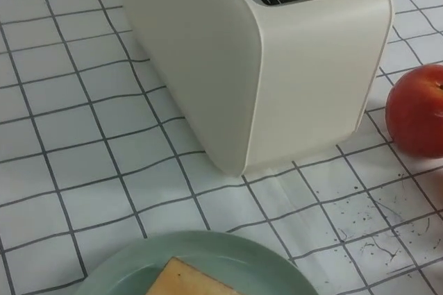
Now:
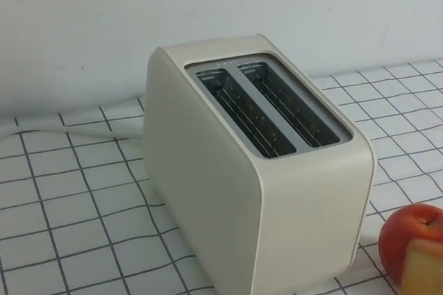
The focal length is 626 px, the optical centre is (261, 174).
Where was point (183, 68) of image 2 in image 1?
out of view
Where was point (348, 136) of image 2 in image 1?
out of view
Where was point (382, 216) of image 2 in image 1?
[389, 79]
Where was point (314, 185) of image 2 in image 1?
[322, 38]
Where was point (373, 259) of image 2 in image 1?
[378, 125]
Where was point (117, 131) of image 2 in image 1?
out of view
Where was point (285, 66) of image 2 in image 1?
out of view
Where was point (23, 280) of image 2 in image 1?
out of view
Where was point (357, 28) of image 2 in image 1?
out of view
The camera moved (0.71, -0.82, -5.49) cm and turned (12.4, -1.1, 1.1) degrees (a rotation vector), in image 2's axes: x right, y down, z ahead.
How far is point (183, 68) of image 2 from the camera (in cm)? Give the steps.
In image 1: out of view, so can't triangulate
Depth by eye ≈ 54.6 cm
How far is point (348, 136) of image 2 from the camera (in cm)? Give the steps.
In image 1: out of view, so can't triangulate
Depth by eye ≈ 49.9 cm
